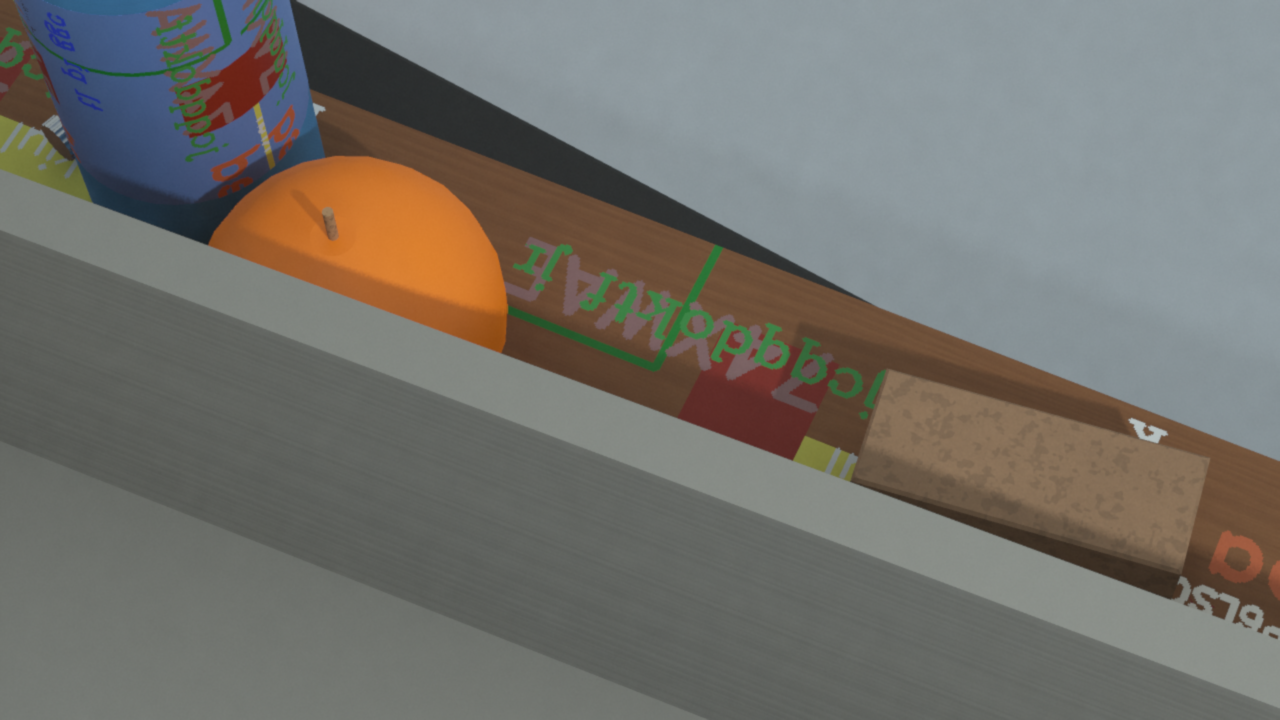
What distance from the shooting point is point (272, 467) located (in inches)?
22.14

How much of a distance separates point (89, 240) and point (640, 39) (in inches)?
49.70

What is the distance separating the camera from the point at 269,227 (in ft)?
1.89

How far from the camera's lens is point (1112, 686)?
1.573 feet

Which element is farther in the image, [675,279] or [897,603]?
[675,279]

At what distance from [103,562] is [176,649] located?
30 mm

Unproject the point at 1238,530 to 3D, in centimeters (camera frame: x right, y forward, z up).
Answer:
(14.3, 60.7, -4.1)

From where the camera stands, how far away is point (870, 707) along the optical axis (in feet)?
1.76

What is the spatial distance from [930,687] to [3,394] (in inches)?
9.00

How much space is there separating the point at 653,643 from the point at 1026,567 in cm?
11.2

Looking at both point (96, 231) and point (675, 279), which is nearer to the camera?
point (96, 231)

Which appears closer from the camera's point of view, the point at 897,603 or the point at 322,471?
the point at 897,603

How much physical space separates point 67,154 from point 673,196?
104.6 centimetres

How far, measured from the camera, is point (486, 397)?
49.2 centimetres

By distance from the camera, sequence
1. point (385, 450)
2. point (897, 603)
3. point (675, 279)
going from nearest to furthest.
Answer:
point (897, 603) < point (385, 450) < point (675, 279)

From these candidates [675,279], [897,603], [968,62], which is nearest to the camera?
[897,603]

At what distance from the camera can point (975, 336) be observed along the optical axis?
163.5 cm

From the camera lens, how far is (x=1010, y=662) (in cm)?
48.9

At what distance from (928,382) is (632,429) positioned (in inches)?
4.53

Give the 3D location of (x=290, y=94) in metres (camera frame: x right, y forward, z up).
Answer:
(-0.083, 0.606, 0.063)

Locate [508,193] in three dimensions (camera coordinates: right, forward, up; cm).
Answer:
(-3.4, 65.8, 4.3)

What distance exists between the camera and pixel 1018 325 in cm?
163.8

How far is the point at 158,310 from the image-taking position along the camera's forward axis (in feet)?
1.69
